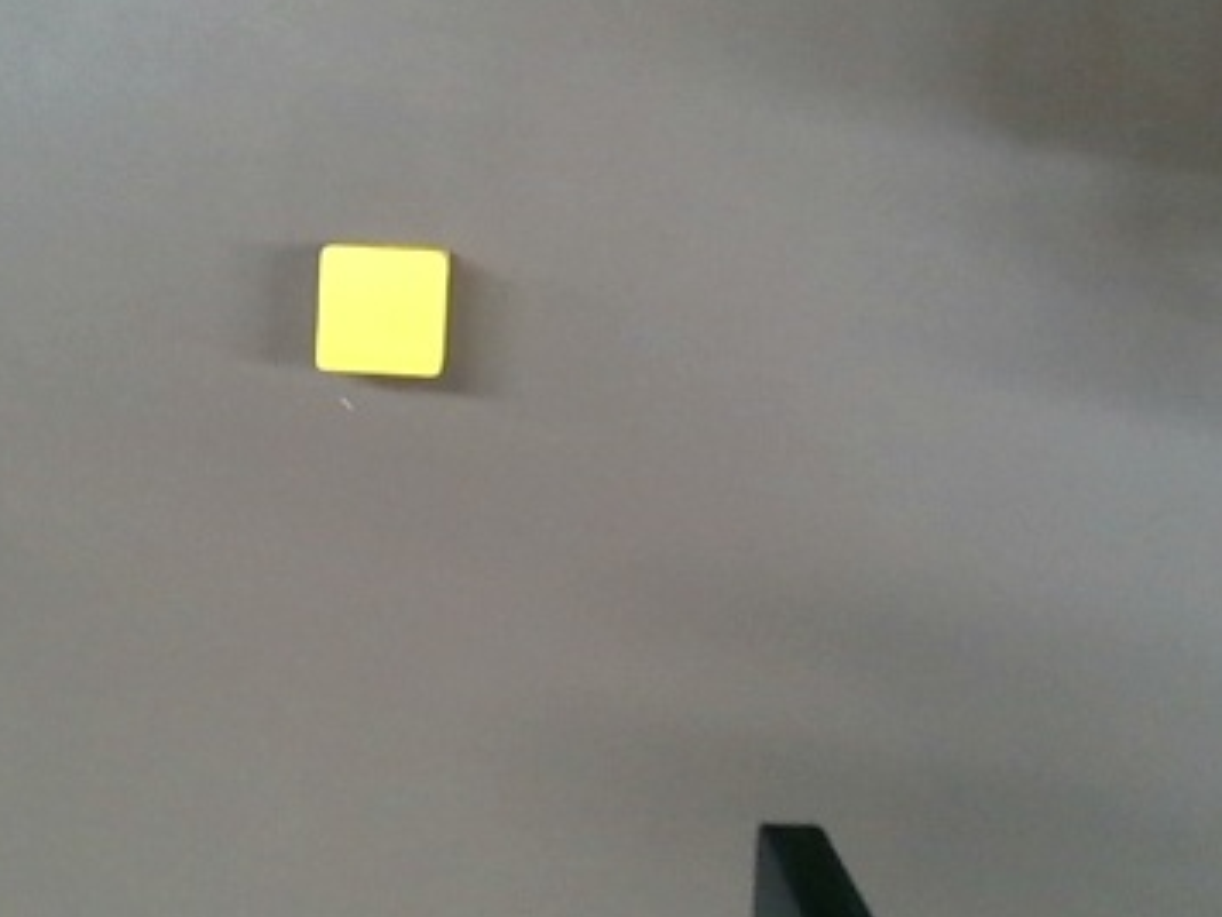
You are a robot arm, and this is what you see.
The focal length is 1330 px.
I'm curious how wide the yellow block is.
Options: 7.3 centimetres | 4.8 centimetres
4.8 centimetres
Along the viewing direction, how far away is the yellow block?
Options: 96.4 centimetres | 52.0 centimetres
52.0 centimetres
